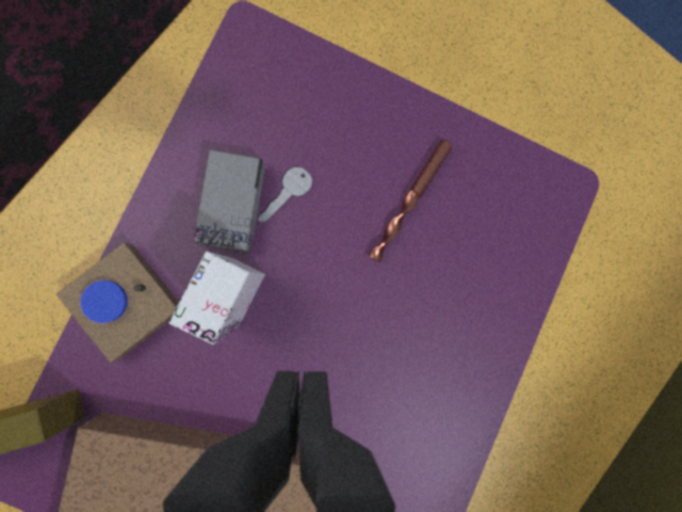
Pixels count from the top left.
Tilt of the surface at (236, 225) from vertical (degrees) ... 90
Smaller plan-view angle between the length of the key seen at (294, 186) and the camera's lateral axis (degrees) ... 47
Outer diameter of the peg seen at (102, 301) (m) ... 0.031
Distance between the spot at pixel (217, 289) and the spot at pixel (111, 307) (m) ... 0.113
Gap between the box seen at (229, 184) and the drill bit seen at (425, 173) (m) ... 0.096
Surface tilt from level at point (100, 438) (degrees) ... 2
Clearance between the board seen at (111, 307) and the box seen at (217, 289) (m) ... 0.017
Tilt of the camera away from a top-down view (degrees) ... 5
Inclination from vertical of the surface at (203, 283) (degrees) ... 90
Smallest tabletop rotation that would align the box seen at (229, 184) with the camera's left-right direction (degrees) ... 81
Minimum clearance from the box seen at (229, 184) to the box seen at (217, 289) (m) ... 0.007
